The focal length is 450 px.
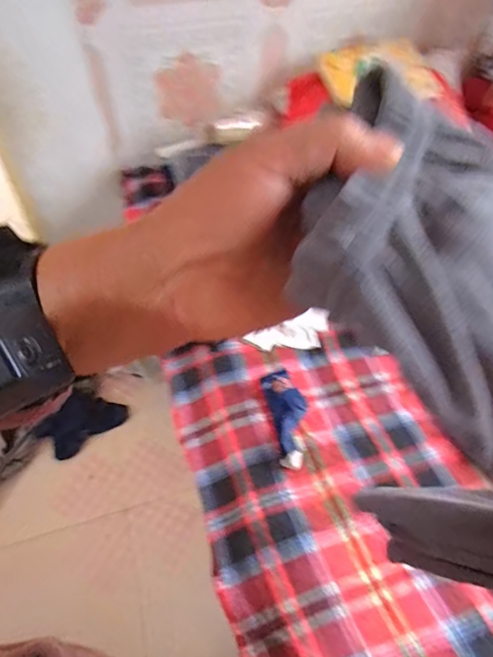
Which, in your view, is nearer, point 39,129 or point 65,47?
point 65,47

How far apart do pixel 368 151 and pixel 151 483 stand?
50.82 inches

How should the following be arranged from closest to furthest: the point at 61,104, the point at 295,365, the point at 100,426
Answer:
the point at 295,365
the point at 61,104
the point at 100,426

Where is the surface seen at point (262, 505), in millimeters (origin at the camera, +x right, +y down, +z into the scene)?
(27, 296, 748)

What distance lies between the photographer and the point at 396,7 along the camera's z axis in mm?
1228

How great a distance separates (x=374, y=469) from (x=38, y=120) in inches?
46.49

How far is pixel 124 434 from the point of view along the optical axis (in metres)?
1.381

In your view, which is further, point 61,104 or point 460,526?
point 61,104

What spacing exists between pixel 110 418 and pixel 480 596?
1.074 metres

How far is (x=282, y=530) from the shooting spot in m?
0.726

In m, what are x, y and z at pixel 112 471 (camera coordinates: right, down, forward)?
(-0.393, 0.422, 1.318)

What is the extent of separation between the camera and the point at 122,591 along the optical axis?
1.153 m

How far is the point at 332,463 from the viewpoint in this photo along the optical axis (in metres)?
0.806

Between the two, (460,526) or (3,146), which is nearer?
(460,526)

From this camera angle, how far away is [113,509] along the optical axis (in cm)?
126.5

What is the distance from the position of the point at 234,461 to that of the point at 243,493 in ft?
0.186

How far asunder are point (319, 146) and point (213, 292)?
2.66 inches

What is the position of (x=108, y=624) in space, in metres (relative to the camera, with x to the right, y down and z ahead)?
(-0.342, 0.735, 1.110)

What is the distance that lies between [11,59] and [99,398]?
0.949m

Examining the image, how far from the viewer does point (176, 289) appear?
0.178 m

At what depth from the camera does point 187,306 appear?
0.182 metres

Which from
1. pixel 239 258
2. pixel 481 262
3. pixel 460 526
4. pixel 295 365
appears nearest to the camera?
pixel 481 262

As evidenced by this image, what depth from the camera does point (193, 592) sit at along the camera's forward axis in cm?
117.0
